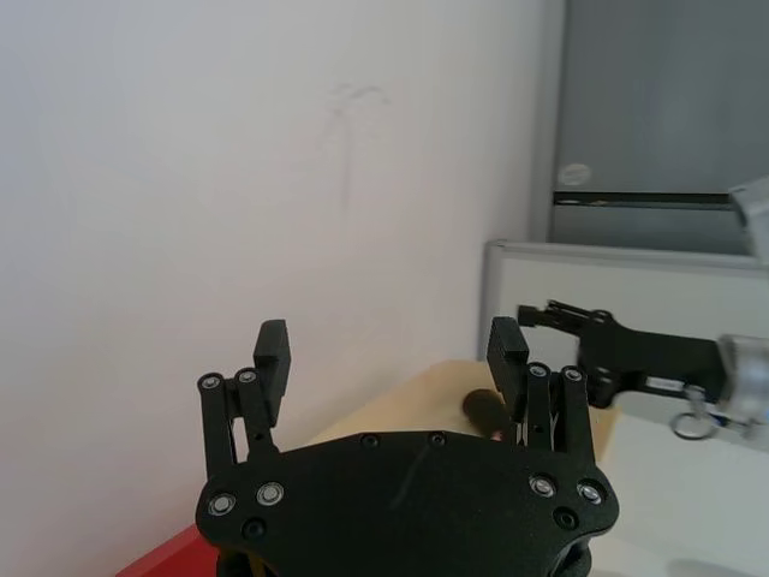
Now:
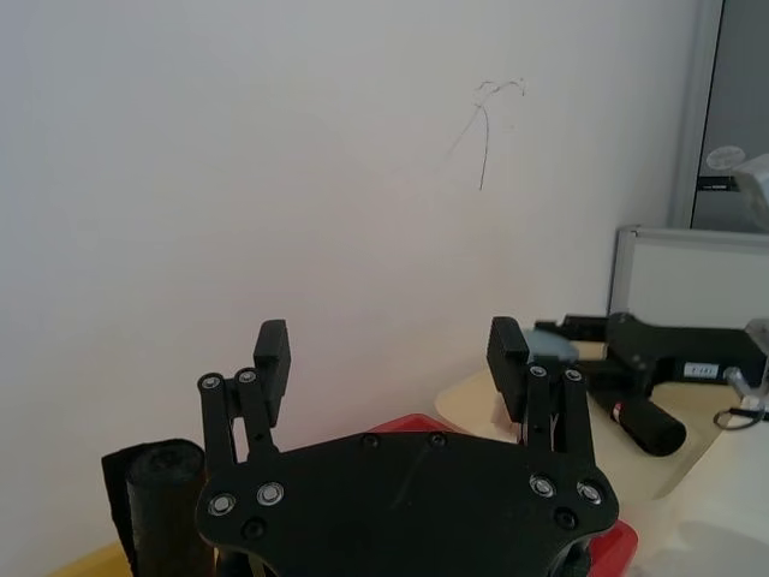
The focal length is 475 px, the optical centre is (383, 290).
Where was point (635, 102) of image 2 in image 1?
[496, 118]
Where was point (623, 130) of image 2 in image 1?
[486, 145]
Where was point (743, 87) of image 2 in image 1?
[584, 110]
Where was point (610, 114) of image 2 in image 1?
[474, 128]
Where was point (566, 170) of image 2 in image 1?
[435, 184]
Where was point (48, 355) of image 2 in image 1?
out of view
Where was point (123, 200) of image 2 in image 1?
out of view
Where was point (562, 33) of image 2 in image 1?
[425, 39]
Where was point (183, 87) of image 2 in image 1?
out of view
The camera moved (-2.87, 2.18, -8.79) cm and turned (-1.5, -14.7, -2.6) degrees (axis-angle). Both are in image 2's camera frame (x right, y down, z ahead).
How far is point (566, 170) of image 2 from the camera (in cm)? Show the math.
Match in image 1: (435, 184)
Lens distortion: small
Corrected for the turn = (435, 184) rotated by (1.5, 14.7, 2.6) degrees = (571, 169)
Disparity in x = 571 - 566 = 5 px, too small to triangulate
Depth: about 77.7 cm
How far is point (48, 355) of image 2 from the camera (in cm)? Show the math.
Match in image 1: out of view, so can't triangulate
Depth: about 32.4 cm
